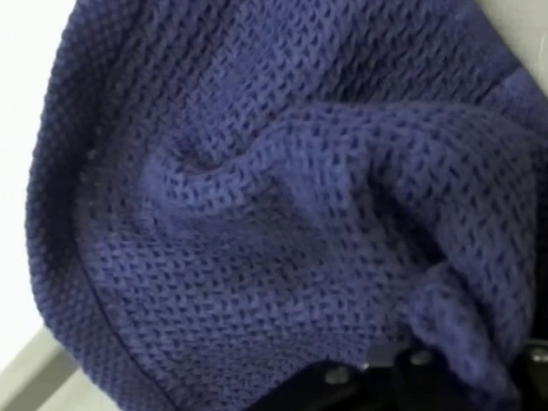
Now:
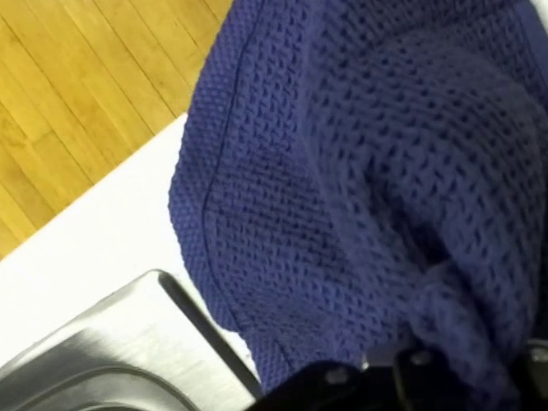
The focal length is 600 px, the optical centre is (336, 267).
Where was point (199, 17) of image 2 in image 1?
out of view
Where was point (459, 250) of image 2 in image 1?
moved
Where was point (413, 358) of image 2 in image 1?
on the gripper
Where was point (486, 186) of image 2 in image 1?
moved
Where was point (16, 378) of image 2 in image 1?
out of view
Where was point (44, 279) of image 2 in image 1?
out of view
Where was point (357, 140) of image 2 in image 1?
moved
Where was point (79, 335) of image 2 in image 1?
out of view
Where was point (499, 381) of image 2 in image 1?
on the gripper
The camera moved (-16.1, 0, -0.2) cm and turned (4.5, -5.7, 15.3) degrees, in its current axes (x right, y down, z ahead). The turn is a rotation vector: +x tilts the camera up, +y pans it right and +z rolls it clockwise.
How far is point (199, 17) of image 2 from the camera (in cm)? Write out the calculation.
Match in image 1: out of view, so can't triangulate
Estimated depth ≈ 107.4 cm
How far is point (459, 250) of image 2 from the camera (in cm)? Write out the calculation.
Match in image 1: it moved, so can't triangulate
Estimated depth ≈ 13.5 cm
